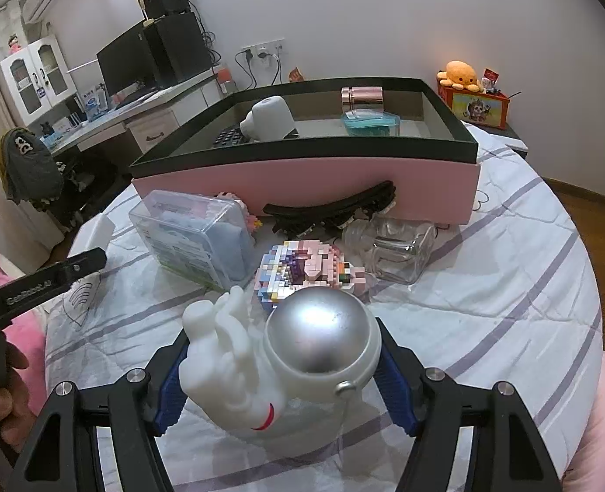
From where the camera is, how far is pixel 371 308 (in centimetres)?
15.0

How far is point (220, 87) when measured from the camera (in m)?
1.203

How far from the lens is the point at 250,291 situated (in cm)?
17.2

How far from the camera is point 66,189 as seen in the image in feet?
3.977

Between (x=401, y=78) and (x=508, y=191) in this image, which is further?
(x=401, y=78)

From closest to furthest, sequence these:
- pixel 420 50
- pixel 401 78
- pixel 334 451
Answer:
1. pixel 334 451
2. pixel 401 78
3. pixel 420 50

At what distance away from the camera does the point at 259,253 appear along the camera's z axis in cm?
19.4

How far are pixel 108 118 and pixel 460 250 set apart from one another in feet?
5.419

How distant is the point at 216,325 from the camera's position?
79 millimetres

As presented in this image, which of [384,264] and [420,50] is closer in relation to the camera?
[384,264]

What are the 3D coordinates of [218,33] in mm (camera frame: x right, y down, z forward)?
(-425, -1156, 1065)

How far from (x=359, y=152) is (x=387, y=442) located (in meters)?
0.156

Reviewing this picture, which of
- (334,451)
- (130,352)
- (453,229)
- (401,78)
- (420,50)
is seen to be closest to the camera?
(334,451)

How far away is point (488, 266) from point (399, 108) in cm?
25.5

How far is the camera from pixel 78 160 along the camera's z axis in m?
1.262

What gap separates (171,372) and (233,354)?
2.4cm

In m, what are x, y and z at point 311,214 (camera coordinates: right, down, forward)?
(0.006, -0.021, 0.184)

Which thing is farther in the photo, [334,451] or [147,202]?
[147,202]

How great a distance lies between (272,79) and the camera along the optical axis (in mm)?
1245

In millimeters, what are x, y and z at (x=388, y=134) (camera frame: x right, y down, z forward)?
(80, -102, 224)

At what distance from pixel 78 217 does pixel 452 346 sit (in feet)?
7.088

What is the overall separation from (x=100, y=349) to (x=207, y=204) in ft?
0.465

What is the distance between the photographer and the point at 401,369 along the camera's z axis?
76 mm
